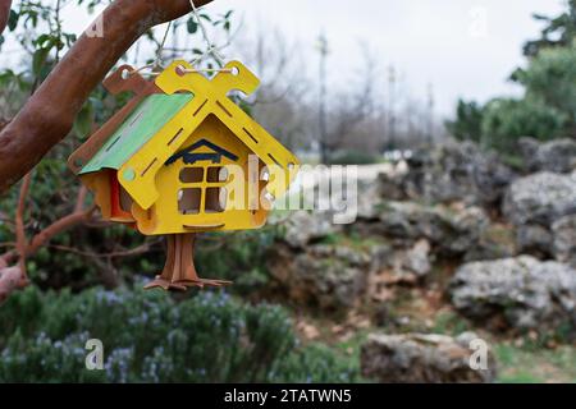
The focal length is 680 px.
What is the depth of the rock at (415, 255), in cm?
665.2
